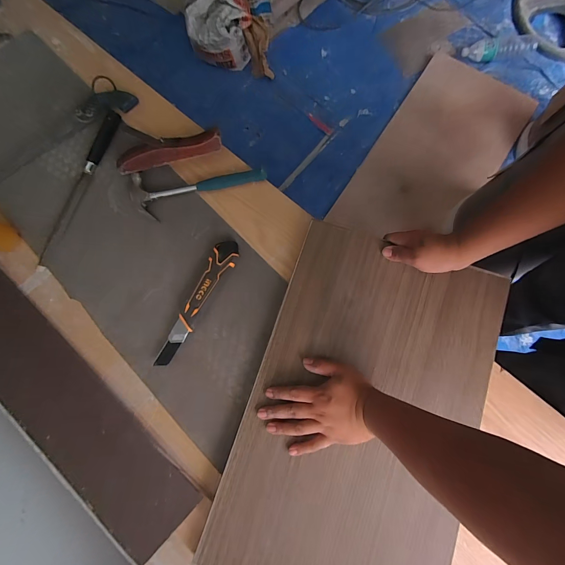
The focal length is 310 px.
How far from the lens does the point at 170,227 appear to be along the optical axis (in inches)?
22.38

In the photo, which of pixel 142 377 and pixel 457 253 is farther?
pixel 142 377

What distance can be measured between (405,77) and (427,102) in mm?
156

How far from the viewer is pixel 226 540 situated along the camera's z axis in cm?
44.6

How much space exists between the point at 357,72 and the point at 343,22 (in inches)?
9.68

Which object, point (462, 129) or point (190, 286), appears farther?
point (462, 129)

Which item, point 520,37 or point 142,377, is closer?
point 142,377

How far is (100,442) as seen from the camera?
0.51m

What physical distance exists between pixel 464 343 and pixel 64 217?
0.73m

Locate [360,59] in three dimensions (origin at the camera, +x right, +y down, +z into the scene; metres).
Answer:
(0.333, -0.951, 1.309)

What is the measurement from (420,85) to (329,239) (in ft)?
3.53

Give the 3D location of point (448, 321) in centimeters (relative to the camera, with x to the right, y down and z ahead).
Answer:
(27.0, 6.4, 50.4)

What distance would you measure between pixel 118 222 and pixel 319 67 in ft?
3.92

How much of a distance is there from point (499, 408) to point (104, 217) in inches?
29.55

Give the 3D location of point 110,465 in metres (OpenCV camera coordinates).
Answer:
(-0.271, 0.288, 0.500)

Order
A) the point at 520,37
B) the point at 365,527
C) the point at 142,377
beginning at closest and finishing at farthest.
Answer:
the point at 365,527, the point at 142,377, the point at 520,37

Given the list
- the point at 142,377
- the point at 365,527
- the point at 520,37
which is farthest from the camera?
the point at 520,37

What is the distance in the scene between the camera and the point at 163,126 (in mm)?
620

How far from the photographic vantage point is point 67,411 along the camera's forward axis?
52.1cm

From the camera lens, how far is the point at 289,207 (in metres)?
0.56

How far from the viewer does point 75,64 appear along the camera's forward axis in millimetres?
661

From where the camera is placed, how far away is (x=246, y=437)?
48.0 centimetres

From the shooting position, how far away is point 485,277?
1.662 feet
